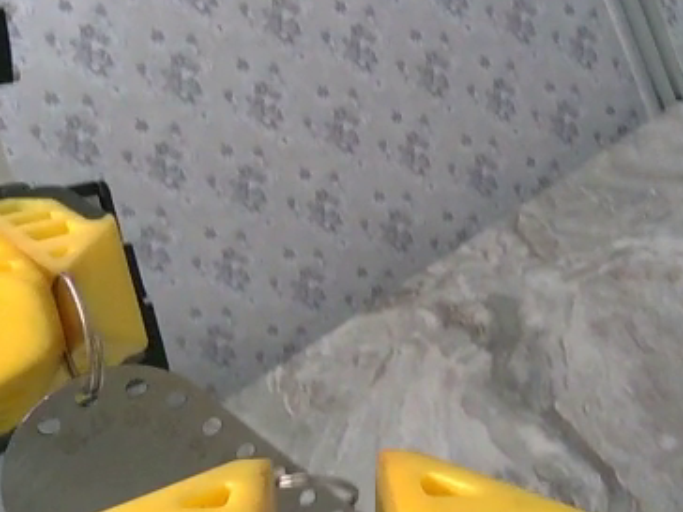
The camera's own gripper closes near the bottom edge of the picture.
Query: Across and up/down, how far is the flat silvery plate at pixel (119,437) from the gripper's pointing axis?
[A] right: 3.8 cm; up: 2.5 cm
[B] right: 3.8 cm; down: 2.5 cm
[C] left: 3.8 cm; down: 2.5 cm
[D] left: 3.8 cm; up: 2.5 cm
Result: [C]
